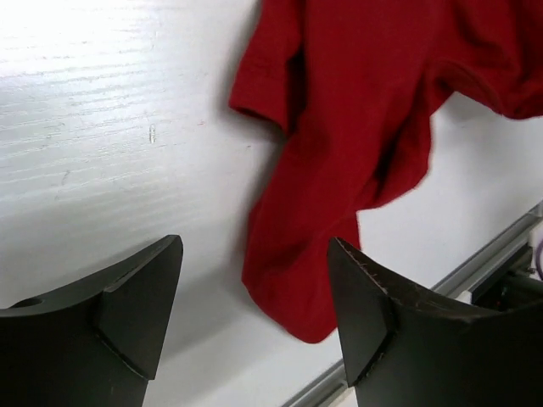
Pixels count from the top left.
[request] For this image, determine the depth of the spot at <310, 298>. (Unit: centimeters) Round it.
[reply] 19 centimeters.
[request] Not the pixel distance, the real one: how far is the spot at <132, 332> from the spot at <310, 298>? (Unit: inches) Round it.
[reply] Close to 5 inches.
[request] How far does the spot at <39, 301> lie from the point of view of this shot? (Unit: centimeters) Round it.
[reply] Roughly 8 centimeters.
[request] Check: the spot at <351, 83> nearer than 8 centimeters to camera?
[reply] nope
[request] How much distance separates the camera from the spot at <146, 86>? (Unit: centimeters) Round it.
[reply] 15 centimeters, roughly.
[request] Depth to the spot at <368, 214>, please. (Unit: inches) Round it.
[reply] Maybe 10 inches.
